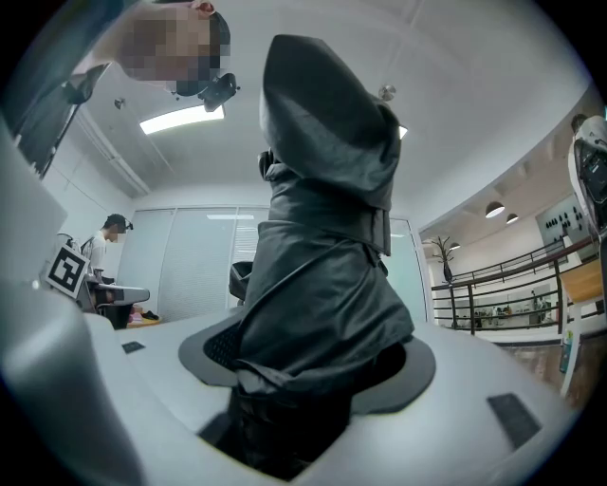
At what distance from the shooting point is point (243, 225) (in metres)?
1.90

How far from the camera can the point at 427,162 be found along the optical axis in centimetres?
196.3

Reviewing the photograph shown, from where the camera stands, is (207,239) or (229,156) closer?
(207,239)

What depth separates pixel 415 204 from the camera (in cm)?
232.3

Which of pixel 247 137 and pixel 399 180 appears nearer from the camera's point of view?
pixel 247 137

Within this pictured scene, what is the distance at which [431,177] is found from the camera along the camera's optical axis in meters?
1.95

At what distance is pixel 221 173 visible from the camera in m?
2.14

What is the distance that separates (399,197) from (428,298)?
192.1cm

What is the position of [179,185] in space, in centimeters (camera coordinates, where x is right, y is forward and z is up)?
(-220.4, 196.6, 94.4)

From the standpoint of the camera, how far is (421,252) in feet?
7.08

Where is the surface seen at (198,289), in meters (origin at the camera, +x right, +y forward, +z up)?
(-1.347, 1.523, -0.643)

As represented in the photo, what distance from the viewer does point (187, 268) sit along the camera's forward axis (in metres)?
1.59

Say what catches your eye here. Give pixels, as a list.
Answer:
- umbrella [322,248]

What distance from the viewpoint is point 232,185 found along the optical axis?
6.859 ft

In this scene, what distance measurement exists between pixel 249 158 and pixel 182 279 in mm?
2229

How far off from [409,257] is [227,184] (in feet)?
10.73

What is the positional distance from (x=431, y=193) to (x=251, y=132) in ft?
10.60
